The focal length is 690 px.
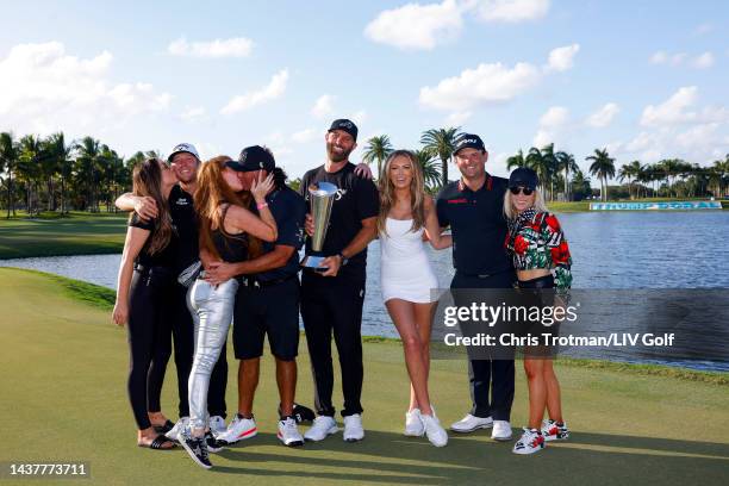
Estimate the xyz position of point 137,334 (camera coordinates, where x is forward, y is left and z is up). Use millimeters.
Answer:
(5469, 1793, -720)

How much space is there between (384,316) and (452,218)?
43.3 feet

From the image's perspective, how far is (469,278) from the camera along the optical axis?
5.98m

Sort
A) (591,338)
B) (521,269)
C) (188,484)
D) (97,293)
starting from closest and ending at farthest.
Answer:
(188,484)
(521,269)
(591,338)
(97,293)

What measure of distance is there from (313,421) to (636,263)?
120ft

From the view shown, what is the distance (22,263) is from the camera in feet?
118

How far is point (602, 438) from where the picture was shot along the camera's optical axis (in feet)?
18.2

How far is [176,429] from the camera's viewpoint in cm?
532

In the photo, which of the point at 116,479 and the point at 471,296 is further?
the point at 471,296

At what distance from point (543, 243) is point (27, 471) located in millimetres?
4045

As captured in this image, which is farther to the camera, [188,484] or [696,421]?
[696,421]

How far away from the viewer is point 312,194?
18.7 feet

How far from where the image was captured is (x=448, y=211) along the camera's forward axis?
6.06m

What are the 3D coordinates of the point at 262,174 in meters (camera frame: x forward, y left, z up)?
(5.32, 0.78, 0.53)

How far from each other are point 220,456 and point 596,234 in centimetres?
6950

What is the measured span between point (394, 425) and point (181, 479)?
2.01 m

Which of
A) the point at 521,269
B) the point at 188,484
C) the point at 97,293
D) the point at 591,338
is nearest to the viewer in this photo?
the point at 188,484

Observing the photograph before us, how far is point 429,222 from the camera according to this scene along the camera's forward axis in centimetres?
596

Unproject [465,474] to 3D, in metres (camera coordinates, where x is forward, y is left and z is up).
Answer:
(4.82, -0.70, -1.61)

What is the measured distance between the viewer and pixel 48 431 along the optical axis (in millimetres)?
5637

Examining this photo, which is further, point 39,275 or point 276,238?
point 39,275

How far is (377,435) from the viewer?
18.9 feet

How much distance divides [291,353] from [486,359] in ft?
5.72
